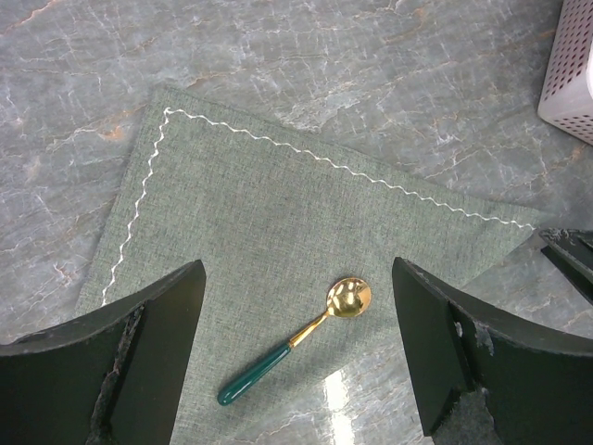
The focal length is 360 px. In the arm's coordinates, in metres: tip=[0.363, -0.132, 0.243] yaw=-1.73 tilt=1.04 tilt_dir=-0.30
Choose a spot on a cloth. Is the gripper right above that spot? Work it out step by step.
Cloth: at (284, 212)
Going straight down, the gripper lands at: (248, 273)
Offset right in the picture ≈ 0.037 m
Offset up in the picture ≈ 0.064 m
Picture right, in the arm's axes = (cos(yaw), sin(yaw)) = (cos(-1.73), sin(-1.73)) = (-0.159, -0.987)
Picture up, in the arm's axes = (-sin(yaw), cos(yaw)) = (0.987, -0.159)
Move = offset right × picture right + offset up × picture up = 0.037 × (-0.159, -0.987) + 0.064 × (0.987, -0.159) = (0.057, -0.047) m
Target = tip + move = (0.363, -0.132) + (0.057, -0.047) = (0.420, -0.179) m
Distance to move = √(0.057² + (-0.047)²) = 0.074 m
Lined up (within 0.02 m)? 0.074 ≥ 0.02, so no
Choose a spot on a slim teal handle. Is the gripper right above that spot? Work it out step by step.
Slim teal handle: at (244, 382)
Going straight down, the gripper lands at: (248, 273)
Offset right in the picture ≈ -0.002 m
Offset up in the picture ≈ -0.105 m
Picture right, in the arm's axes = (cos(yaw), sin(yaw)) = (cos(-1.73), sin(-1.73)) = (-0.159, -0.987)
Picture up, in the arm's axes = (-sin(yaw), cos(yaw)) = (0.987, -0.159)
Move = offset right × picture right + offset up × picture up = -0.002 × (-0.159, -0.987) + (-0.105) × (0.987, -0.159) = (-0.103, 0.019) m
Target = tip + move = (0.363, -0.132) + (-0.103, 0.019) = (0.260, -0.113) m
Distance to move = √((-0.103)² + 0.019²) = 0.105 m
Lined up (within 0.02 m)? 0.105 ≥ 0.02, so no
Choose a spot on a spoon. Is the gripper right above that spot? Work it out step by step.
Spoon: at (348, 296)
Going straight down, the gripper lands at: (248, 273)
Offset right in the picture ≈ 0.106 m
Offset up in the picture ≈ -0.024 m
Picture right, in the arm's axes = (cos(yaw), sin(yaw)) = (cos(-1.73), sin(-1.73)) = (-0.159, -0.987)
Picture up, in the arm's axes = (-sin(yaw), cos(yaw)) = (0.987, -0.159)
Move = offset right × picture right + offset up × picture up = 0.106 × (-0.159, -0.987) + (-0.024) × (0.987, -0.159) = (-0.041, -0.101) m
Target = tip + move = (0.363, -0.132) + (-0.041, -0.101) = (0.322, -0.233) m
Distance to move = √((-0.041)² + (-0.101)²) = 0.109 m
Lined up (within 0.02 m)? 0.109 ≥ 0.02, so no
